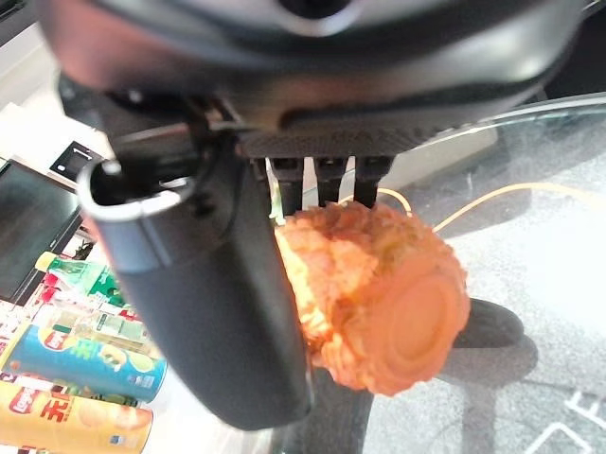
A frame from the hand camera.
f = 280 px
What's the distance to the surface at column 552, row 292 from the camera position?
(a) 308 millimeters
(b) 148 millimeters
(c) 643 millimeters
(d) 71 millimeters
b

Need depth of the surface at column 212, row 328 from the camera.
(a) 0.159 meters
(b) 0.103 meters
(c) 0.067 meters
c

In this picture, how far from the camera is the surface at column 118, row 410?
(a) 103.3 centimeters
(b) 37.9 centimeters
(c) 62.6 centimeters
b

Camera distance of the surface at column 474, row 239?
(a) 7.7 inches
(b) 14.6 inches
a

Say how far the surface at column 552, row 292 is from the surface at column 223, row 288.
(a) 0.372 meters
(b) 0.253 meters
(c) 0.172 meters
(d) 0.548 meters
c

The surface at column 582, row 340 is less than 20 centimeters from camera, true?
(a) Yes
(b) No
a

